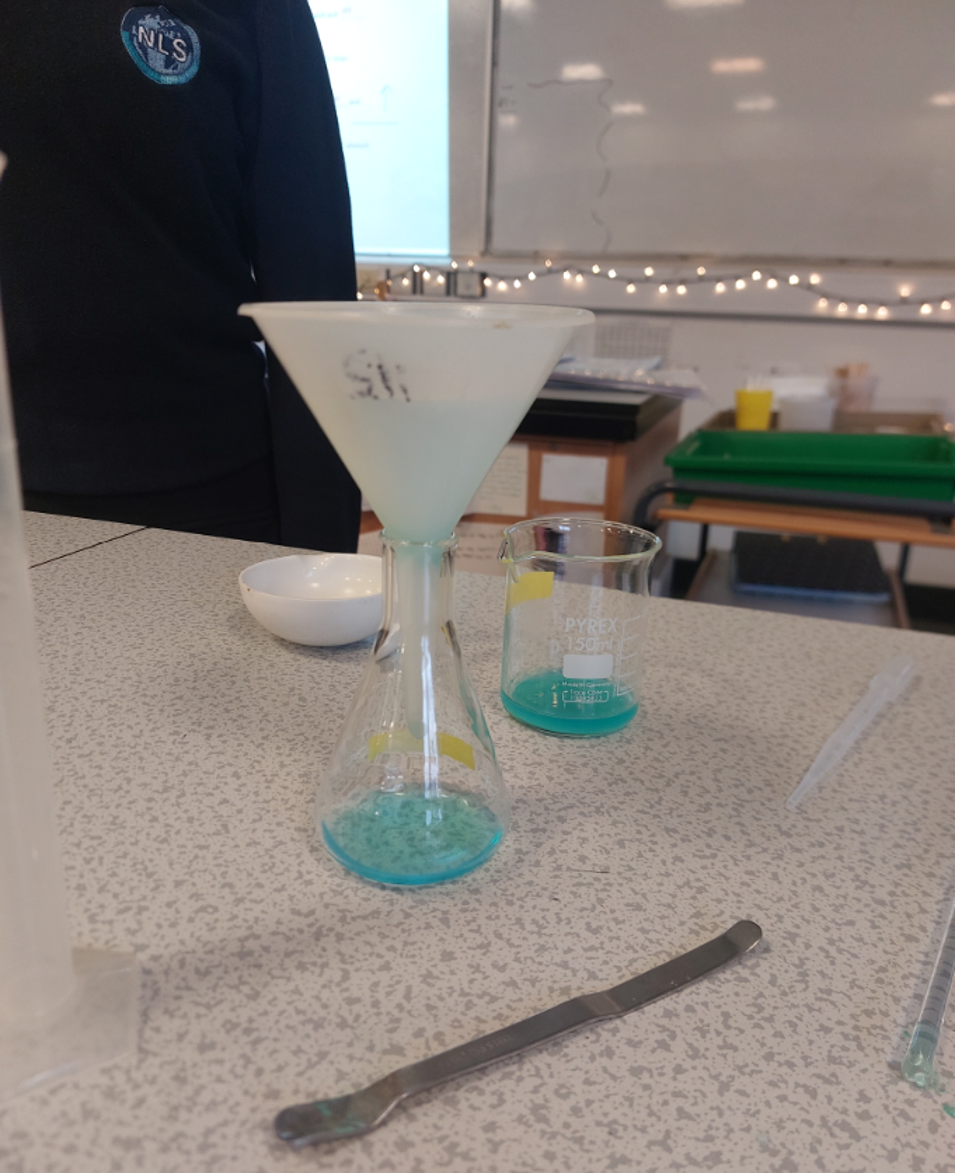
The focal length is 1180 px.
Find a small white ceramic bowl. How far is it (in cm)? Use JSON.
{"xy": [316, 597], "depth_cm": 52.2}
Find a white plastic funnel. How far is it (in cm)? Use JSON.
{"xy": [417, 391], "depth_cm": 32.3}
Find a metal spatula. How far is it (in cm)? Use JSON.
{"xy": [506, 1043], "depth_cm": 31.1}
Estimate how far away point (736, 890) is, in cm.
37.6
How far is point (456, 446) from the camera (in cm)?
34.0
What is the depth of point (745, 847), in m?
0.40
